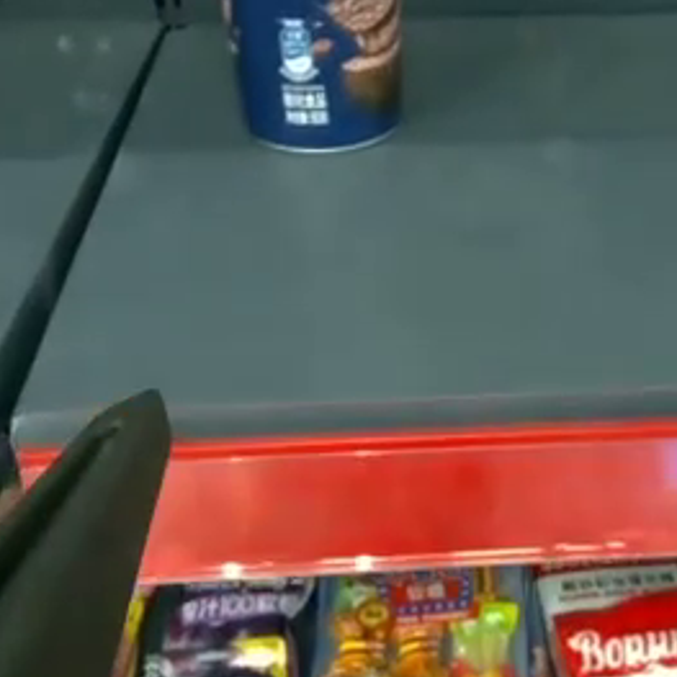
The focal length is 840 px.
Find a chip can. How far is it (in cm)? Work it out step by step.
Position in the image: (315, 34)
Endpoints: (238, 68), (400, 68)
Size in the image = 400 - 238 = 162 px
True size: about 6.1 cm
Depth = focal length * true size / size in the image = 840 * 6.1 / 162 = 31.6 cm
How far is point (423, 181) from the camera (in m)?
0.32
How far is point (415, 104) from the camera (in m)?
0.36
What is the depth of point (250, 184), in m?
0.32
